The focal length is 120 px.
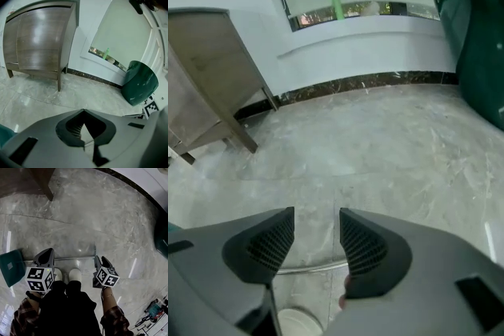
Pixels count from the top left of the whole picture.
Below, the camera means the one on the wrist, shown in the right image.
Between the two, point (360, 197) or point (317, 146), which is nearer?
point (360, 197)

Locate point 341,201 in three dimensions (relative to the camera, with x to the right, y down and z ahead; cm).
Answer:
(1.7, 9.0, 32.7)

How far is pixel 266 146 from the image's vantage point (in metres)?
0.512

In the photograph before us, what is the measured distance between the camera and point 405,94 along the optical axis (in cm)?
60.8

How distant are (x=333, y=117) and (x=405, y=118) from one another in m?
0.335

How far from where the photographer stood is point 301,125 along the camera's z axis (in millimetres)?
567

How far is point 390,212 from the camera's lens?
29.3cm

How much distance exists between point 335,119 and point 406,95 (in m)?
0.471

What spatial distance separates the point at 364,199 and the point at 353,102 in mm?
531

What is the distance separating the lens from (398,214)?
0.942ft

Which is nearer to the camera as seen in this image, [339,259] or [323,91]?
[339,259]

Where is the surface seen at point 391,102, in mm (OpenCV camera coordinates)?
(306, -333, 569)

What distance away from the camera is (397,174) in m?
0.347

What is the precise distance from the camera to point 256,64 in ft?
1.570

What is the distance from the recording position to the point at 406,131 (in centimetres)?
43.8

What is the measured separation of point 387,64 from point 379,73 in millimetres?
80

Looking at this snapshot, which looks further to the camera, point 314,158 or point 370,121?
point 370,121
